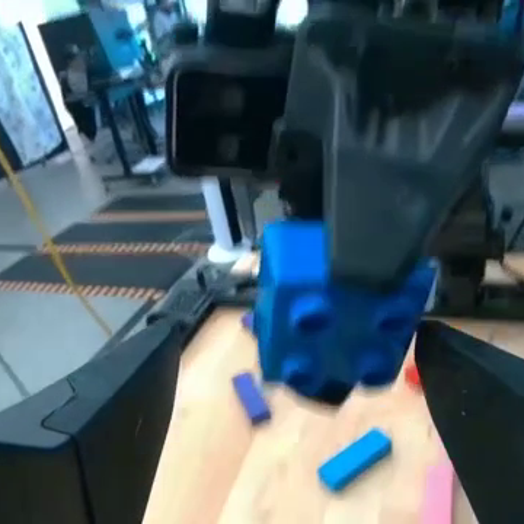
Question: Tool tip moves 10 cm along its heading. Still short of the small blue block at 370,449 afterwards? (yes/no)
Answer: yes

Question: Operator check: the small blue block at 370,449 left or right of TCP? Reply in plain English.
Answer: Hmm, right.

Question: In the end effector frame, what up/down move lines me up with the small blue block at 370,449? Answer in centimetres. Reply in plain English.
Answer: Approximately 26 cm down.

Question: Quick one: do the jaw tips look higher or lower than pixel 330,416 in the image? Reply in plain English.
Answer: In the image, the jaw tips appear higher than pixel 330,416.

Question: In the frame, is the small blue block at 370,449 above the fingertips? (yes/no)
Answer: No.

